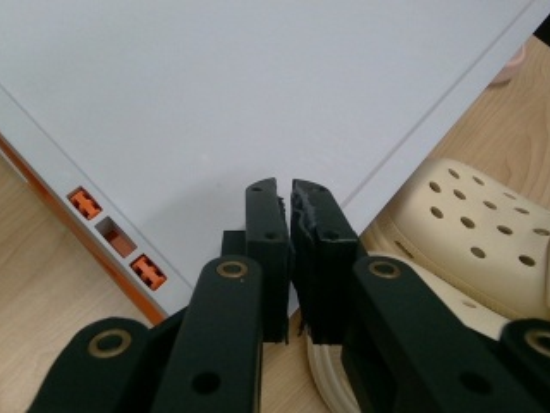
Measure how far the surface at 268,245 and the surface at 213,38 are from each other.
A: 376 millimeters
B: 148 millimeters
C: 93 millimeters
D: 236 millimeters
=> C
Which is closer to where the photo was taken from, the surface at 353,110 or the surface at 169,277?
A: the surface at 169,277
B: the surface at 353,110
=> A
Tell me the distance between the camera and the surface at 401,66.
A: 152 millimeters
B: 275 millimeters
=> A
If I drew a straight line from the surface at 169,277 to the surface at 356,18, how long would it be?
A: 84 millimeters
B: 53 millimeters
C: 132 millimeters
=> C
Camera-to-surface at 356,18 range?
A: 23 millimeters
B: 44 millimeters
C: 157 millimeters
D: 83 millimeters
=> C
How far is the surface at 401,66 from the surface at 260,154?
A: 57 millimeters
B: 113 millimeters
C: 80 millimeters
=> C
closest to cam between the surface at 260,154 and the surface at 268,245?
A: the surface at 268,245
B: the surface at 260,154
=> A
